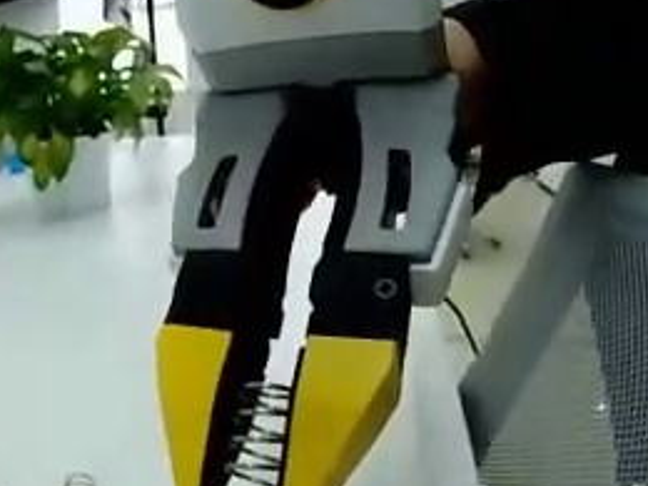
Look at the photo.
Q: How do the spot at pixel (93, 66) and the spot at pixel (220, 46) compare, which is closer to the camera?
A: the spot at pixel (220, 46)
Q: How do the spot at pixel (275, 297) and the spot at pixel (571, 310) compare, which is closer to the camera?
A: the spot at pixel (275, 297)
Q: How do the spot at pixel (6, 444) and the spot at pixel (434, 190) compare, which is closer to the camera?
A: the spot at pixel (434, 190)
